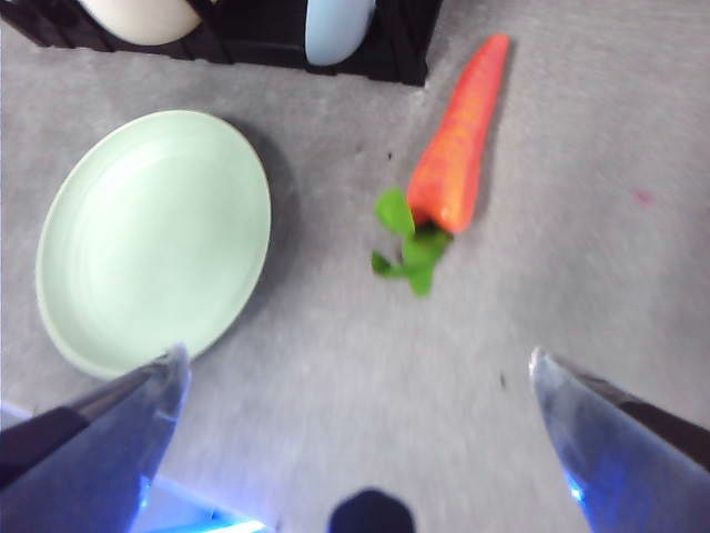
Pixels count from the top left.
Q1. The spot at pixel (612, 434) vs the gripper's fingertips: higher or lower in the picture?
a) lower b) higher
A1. a

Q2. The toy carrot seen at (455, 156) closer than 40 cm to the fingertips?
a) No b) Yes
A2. b

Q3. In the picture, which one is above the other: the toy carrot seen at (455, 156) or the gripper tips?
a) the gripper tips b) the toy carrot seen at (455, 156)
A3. b

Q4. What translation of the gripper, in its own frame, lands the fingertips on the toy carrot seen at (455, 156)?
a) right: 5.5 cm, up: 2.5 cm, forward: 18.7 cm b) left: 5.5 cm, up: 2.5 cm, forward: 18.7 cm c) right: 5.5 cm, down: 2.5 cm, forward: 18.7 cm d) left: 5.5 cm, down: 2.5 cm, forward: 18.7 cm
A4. a

